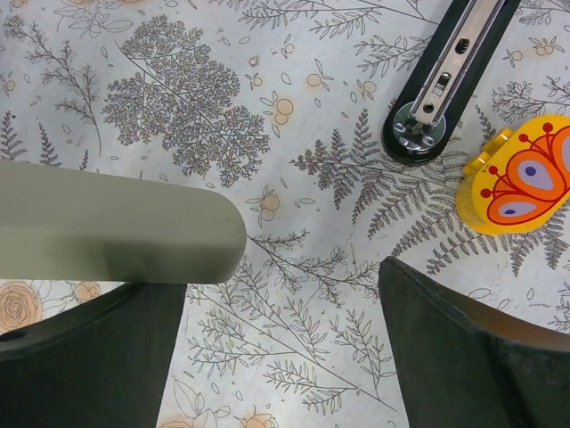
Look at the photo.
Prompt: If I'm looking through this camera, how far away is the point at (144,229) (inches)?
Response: Somewhere near 4.0 in.

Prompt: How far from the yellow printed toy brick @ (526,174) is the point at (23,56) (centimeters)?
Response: I'd say 33.2 cm.

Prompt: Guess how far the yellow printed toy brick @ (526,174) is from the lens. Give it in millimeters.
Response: Maybe 184 mm.

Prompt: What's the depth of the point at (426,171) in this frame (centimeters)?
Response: Depth: 22.2 cm.

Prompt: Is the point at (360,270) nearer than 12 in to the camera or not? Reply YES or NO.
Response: YES

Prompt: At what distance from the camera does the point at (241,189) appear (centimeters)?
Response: 24.0 cm, roughly.

